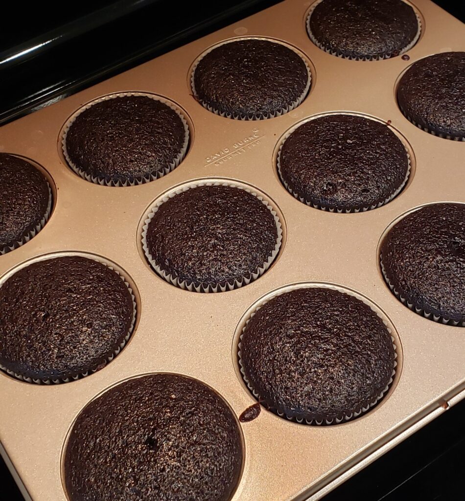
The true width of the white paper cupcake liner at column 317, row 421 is 66 millimetres.
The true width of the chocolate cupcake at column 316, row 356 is 66 millimetres.
